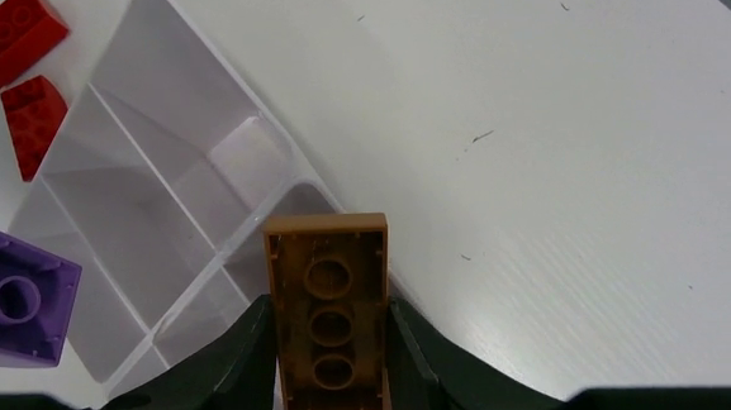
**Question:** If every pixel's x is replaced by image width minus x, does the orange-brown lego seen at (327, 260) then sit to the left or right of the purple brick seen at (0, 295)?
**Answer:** left

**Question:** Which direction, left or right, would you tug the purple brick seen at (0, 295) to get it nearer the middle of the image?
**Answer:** right

